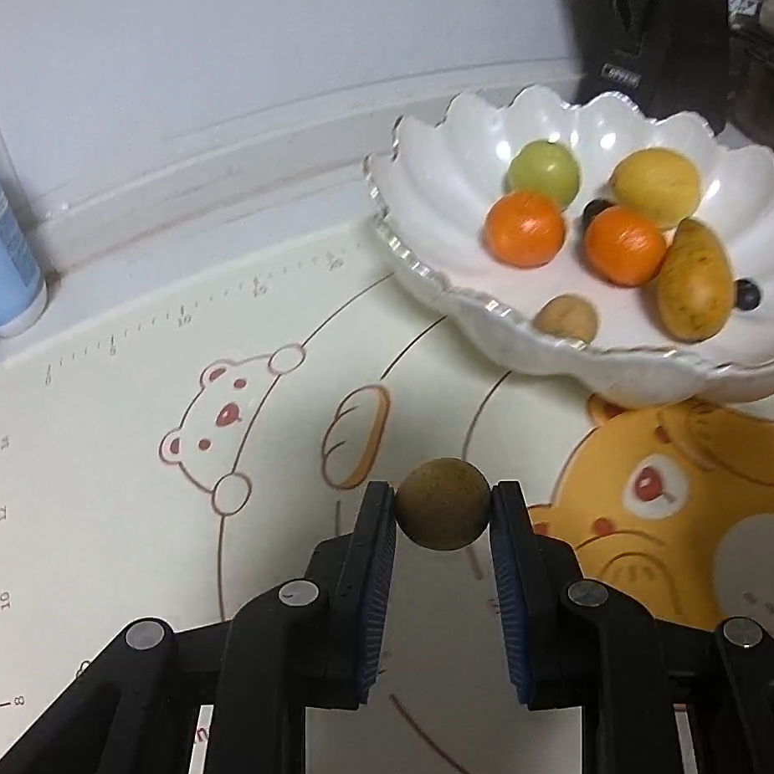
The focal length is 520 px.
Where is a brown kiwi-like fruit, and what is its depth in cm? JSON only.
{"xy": [445, 494], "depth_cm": 11.3}
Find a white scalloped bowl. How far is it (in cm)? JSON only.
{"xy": [440, 177], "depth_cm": 31.2}
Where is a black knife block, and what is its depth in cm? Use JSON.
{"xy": [673, 68], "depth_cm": 37.1}
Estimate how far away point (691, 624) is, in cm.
16.3
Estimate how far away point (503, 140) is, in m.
0.338
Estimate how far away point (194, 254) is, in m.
0.323
